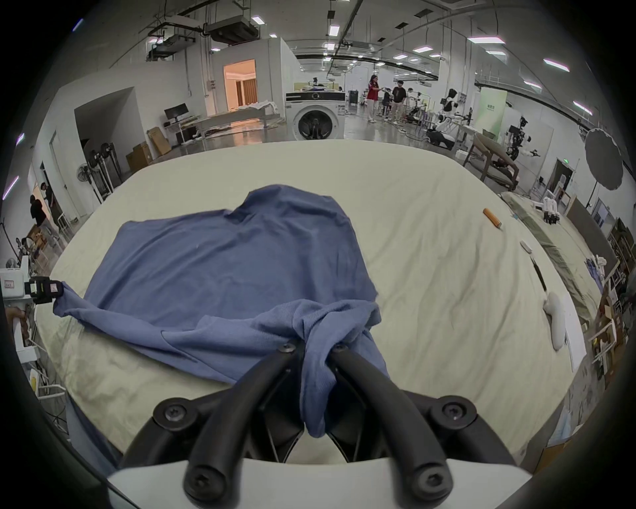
From this vantage point, how far off is point (435, 373)?
A: 39.3 cm
B: 26.3 cm
C: 17.6 cm
C: 17.6 cm

Point (293, 291) is how far from the camera?
A: 26.2 cm
B: 12.3 cm
A: 26.2 cm

Between point (399, 230) and point (334, 244), what's the distance?
A: 6.7 cm
B: 3.2 cm
C: 14.1 cm
C: 14.1 cm

how far away is point (334, 244) from the camera in this shot
A: 31.9 cm
B: 52.3 cm
A: 31.9 cm

Tell me the distance from the viewpoint to point (468, 156).
A: 149.7 cm
B: 69.4 cm
C: 14.9 cm
D: 32.2 cm
A: 149.7 cm

Say which is more distant from the camera: point (455, 383) or point (256, 254).
A: point (256, 254)
B: point (455, 383)
A: point (256, 254)

For this image, determine the depth of point (399, 230).
A: 35.0 cm
B: 73.0 cm
C: 152.5 cm
A: 35.0 cm

Estimate the distance that separates point (256, 254) and point (435, 373).
A: 15.5 cm
B: 31.9 cm
C: 7.5 cm
D: 65.8 cm
B: 31.9 cm

